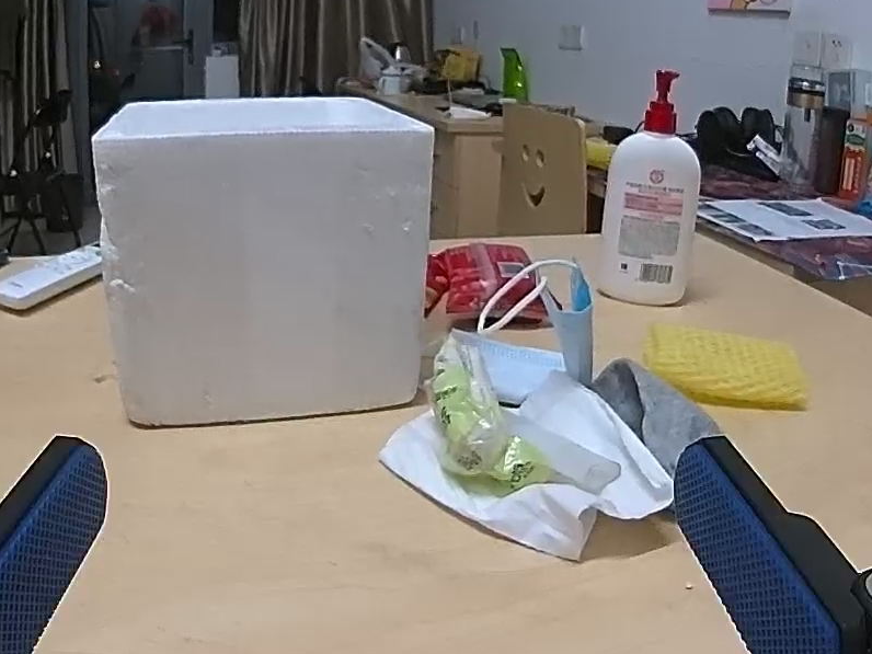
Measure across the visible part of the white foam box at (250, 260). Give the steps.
Actual size ≈ 16.6 cm
Edges: (104, 266), (426, 254)
Size in the image = √((426 - 104)² + (266 - 254)²) = 322 px
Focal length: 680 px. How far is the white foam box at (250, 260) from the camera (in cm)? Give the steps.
Distance from the camera = focal length · actual size / size in the image = 680 · 16.6 / 322 = 35.1 cm
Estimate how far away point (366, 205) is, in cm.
33.9
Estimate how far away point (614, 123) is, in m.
2.012
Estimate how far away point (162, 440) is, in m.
0.336
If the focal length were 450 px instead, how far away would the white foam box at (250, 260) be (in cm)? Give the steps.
Distance from the camera = focal length · actual size / size in the image = 450 · 16.6 / 322 = 23.2 cm
